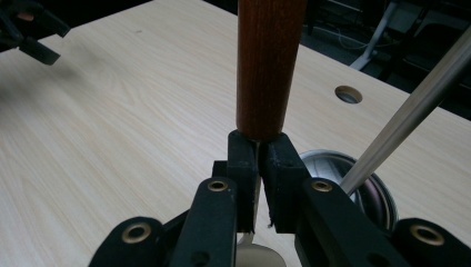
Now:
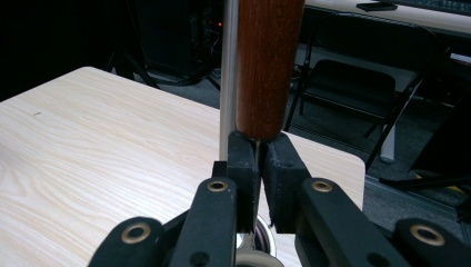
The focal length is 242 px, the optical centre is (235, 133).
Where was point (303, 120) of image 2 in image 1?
hidden
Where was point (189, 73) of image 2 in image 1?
hidden
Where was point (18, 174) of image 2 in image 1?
[126, 84]
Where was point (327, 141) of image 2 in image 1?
hidden
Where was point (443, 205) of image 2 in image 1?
out of view
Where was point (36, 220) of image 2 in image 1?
[145, 130]
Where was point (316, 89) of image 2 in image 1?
[418, 58]
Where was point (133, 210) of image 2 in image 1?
hidden
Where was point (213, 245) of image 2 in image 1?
on the gripper
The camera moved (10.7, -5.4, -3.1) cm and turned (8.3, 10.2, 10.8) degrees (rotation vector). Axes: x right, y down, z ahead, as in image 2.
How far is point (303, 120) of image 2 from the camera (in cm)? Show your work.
In image 1: hidden, so can't triangulate
Depth by eye ≈ 157.9 cm
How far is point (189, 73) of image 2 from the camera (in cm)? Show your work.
In image 1: hidden, so can't triangulate
Depth by eye ≈ 174.9 cm
